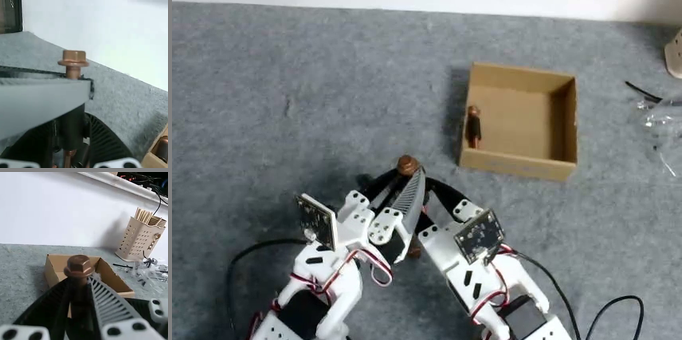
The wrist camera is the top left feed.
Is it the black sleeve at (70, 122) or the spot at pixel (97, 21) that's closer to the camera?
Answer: Looking at the black sleeve at (70, 122) and the spot at pixel (97, 21), the camera sits closer to the black sleeve at (70, 122).
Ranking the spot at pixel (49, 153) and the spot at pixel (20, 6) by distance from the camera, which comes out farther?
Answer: When the spot at pixel (49, 153) and the spot at pixel (20, 6) are compared by camera distance, the farther is the spot at pixel (20, 6).
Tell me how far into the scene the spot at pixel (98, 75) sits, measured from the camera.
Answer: Relative to the camera, the spot at pixel (98, 75) sits at a depth of 45.9 cm.
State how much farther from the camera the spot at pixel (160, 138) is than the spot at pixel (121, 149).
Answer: The distance from the camera to the spot at pixel (160, 138) exceeds that to the spot at pixel (121, 149) by 18.0 cm.
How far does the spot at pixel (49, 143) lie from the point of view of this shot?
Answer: Seen from the camera, the spot at pixel (49, 143) lies at a depth of 9.1 cm.
